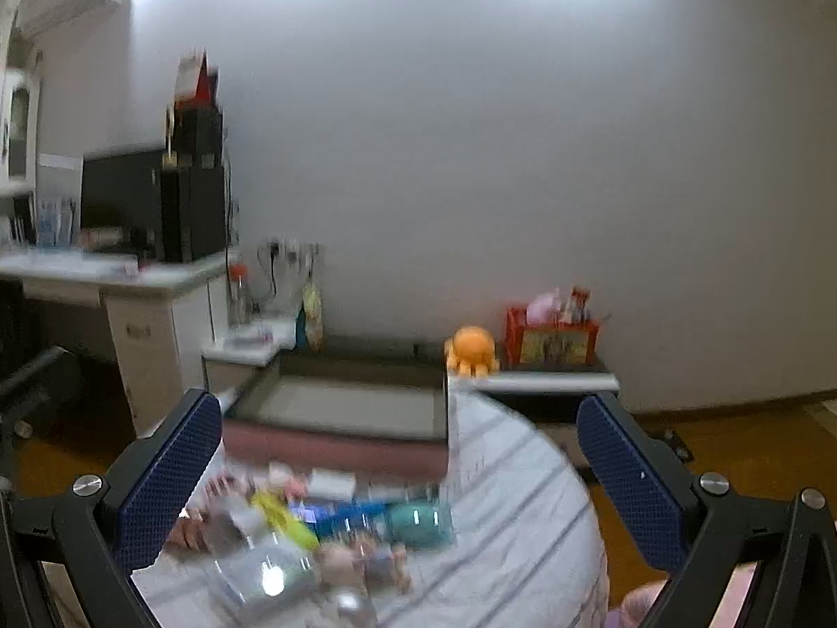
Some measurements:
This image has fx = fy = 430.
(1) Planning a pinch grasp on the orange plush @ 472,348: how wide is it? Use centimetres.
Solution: 17.6 centimetres
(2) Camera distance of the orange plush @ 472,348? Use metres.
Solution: 1.384 metres
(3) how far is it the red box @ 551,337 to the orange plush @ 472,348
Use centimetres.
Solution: 30.2 centimetres
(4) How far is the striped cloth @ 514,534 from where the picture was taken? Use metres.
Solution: 0.361 metres
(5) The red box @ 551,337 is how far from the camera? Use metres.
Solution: 1.432 metres
